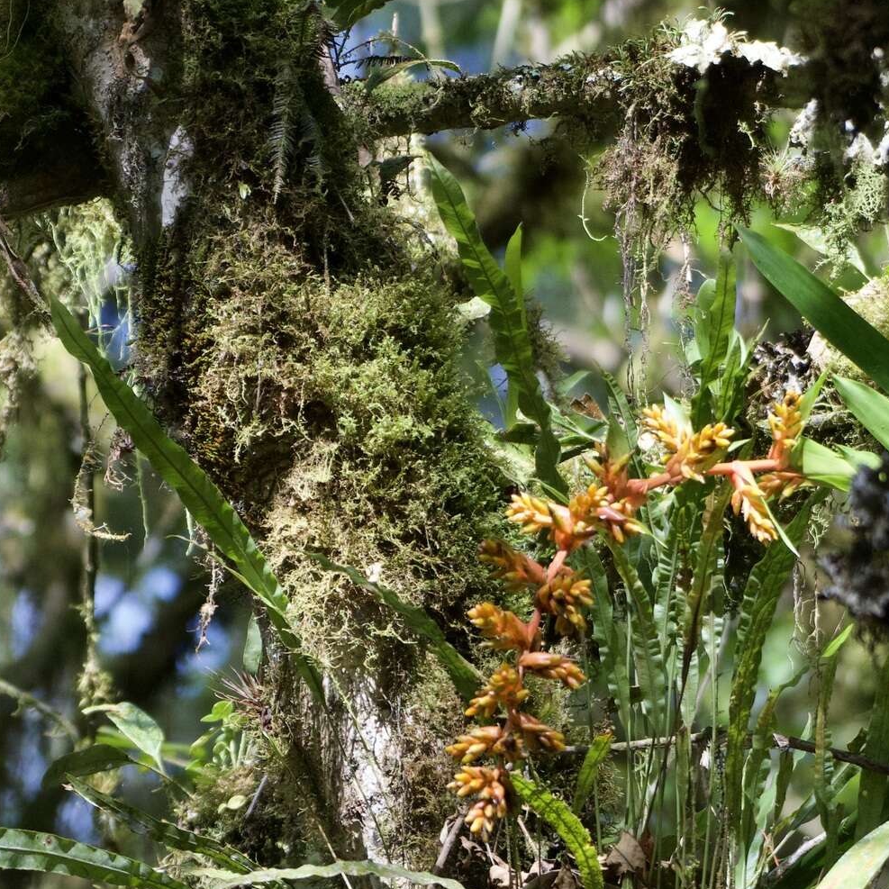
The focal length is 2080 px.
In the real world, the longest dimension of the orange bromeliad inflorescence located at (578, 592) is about thirty-five centimetres.
